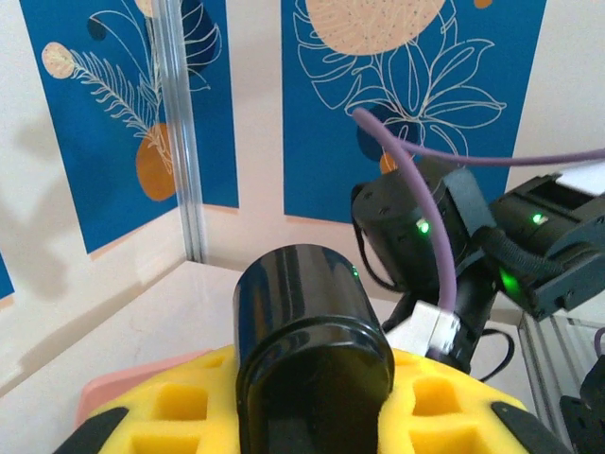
Prompt: When you look at this picture and think about how far things are from the camera, which would you say is nearer, the spot at [499, 232] or the spot at [558, 105]? Tell me briefly.
Response: It's the spot at [499, 232].

Prompt: Is it more than 17 inches from the camera to the spot at [463, 319]?
Response: nope

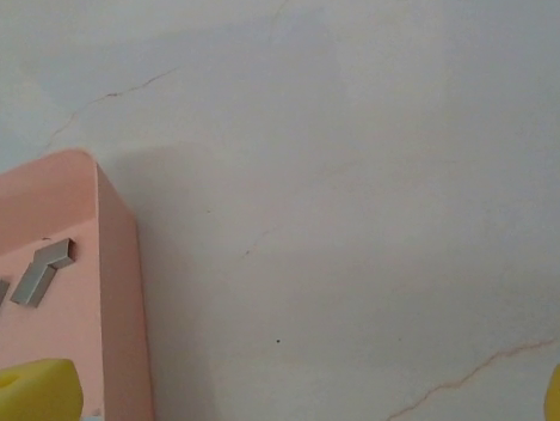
Prompt: When you look at this picture and think about how far things are from the camera, which would you say is nearer, the spot at [482, 376] or the spot at [43, 340]? Tell me briefly.
Response: It's the spot at [482, 376].

Prompt: Is it more than 4 inches from the camera to the spot at [250, 362]?
Response: yep

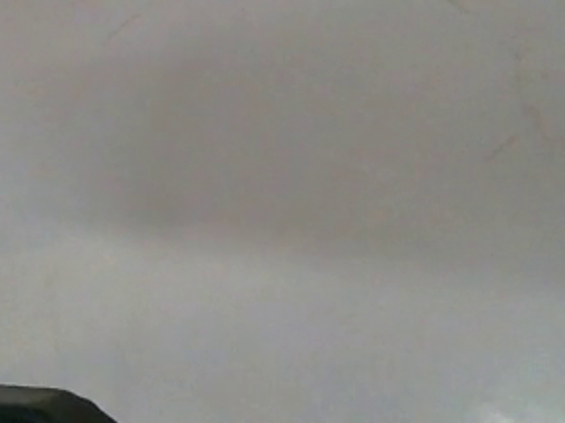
Prompt: When you look at this picture and think about how far things are from the camera, which would you say is nearer, the spot at [430, 66] or the spot at [187, 101]? Tell me briefly.
Response: It's the spot at [430, 66].

Prompt: Is it more than 10 inches from the camera to the spot at [400, 338]?
Response: nope

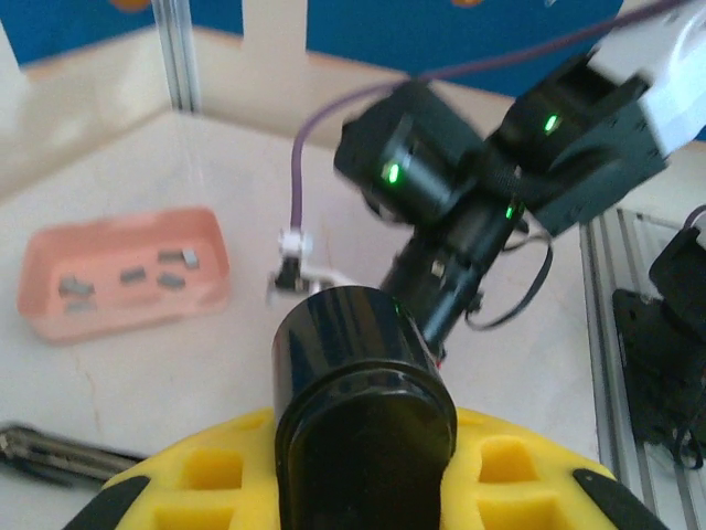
Prompt: When you look at this picture and think about how far things are from the camera, which would you say is nearer, the spot at [162, 87] or the spot at [273, 488]? Tell me briefly.
Response: It's the spot at [273, 488].

Prompt: Is it more than 1.2 inches from the camera to the spot at [357, 502]?
Response: yep

